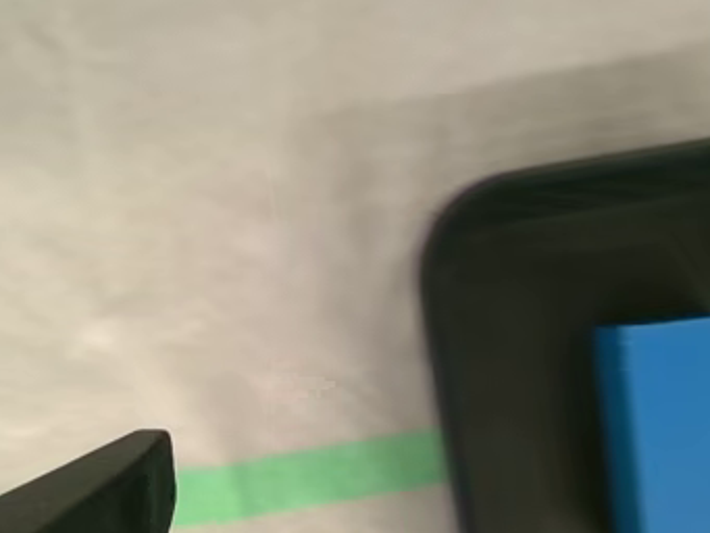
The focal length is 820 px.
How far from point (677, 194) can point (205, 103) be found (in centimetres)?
16.0

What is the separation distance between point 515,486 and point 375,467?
0.155ft

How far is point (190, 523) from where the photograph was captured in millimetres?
274

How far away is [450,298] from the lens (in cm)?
27.1

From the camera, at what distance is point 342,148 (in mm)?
278

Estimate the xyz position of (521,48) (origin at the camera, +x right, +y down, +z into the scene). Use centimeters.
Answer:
(5.6, -7.2, 27.6)

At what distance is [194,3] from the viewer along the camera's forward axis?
0.930ft

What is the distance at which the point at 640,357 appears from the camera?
0.22 metres

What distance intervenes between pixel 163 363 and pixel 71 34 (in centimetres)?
11.5

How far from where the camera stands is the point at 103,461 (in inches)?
3.67

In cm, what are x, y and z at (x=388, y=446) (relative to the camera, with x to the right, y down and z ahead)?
(1.1, 6.1, 27.1)

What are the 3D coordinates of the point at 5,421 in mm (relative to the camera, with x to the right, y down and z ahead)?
(-119, 53, 280)

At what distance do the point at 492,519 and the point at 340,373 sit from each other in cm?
7.1

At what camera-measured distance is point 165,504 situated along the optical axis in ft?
0.34

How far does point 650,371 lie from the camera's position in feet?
0.73

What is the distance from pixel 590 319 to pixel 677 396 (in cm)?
5.1

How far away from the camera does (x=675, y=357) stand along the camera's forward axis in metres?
0.22

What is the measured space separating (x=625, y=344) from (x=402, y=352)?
0.254 ft
